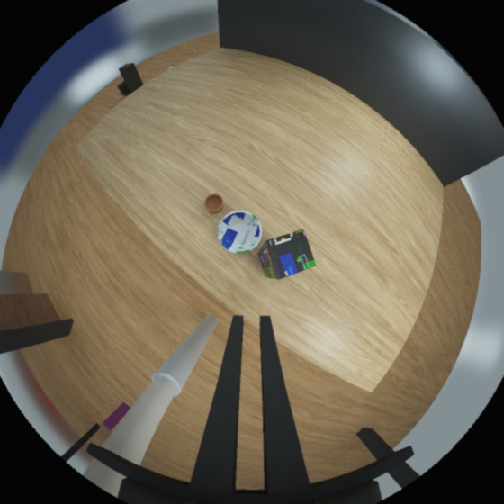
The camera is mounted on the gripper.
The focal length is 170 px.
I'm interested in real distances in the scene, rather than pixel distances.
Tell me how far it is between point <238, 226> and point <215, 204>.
83 mm
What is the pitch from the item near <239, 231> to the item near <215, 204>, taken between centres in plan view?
100 mm
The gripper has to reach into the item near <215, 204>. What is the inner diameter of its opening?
43 mm
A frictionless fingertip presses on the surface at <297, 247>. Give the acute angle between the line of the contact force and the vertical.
0°
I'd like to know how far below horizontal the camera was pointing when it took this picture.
82°
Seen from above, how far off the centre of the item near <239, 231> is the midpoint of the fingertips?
130 mm
